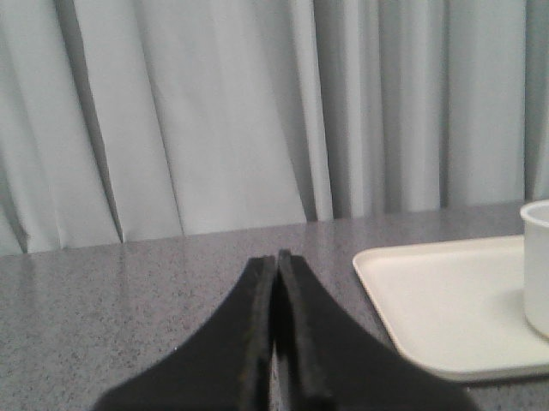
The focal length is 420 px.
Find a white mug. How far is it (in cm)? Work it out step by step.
Location: (534, 213)
Edge pixels: (534, 202), (534, 327)
Span in the image = 327 − 202 = 125 px
Real span ≈ 9.2 cm
Depth = focal length × real span ÷ span in the image = 420 × 9.2 ÷ 125 = 30.9 cm
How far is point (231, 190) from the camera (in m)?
0.636
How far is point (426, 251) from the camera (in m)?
0.468
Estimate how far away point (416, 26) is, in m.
0.618
